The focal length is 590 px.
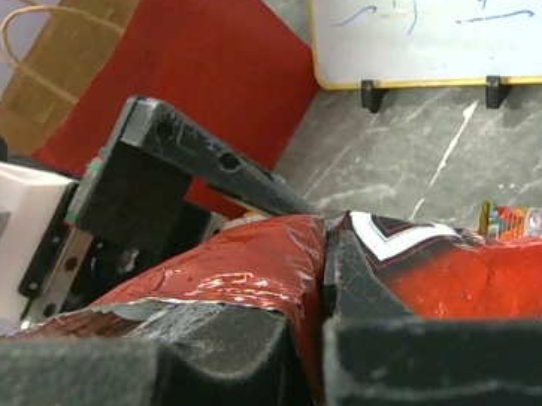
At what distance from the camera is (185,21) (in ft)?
1.824

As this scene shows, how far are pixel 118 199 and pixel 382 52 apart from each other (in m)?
0.429

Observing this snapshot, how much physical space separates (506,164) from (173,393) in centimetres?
54.1

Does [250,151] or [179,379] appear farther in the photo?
[250,151]

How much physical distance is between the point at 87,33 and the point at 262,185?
1.565 ft

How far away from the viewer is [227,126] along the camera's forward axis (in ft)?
2.128

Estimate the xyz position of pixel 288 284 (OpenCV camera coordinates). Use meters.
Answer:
(0.003, 0.014, 0.102)

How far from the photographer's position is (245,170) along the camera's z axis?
265mm

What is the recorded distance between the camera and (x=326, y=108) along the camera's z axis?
0.707 m

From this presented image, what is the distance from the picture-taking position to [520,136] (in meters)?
0.524

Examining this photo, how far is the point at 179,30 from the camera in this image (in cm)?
55.4

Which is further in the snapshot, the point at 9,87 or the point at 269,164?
the point at 269,164

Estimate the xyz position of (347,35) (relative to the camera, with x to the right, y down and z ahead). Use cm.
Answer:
(8.4, -18.7, 63.7)

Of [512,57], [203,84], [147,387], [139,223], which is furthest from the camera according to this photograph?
[203,84]

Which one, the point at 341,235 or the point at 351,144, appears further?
the point at 351,144

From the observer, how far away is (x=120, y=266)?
273 mm

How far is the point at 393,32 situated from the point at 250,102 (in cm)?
17.4

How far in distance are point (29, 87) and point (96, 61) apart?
0.074 metres

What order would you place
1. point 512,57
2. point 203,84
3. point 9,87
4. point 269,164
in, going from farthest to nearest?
point 269,164, point 9,87, point 203,84, point 512,57

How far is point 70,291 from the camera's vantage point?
26.3 cm

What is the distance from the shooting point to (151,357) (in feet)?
0.114

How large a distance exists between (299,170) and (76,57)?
0.909ft

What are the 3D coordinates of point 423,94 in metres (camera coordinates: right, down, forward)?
(0.165, -0.117, 0.616)
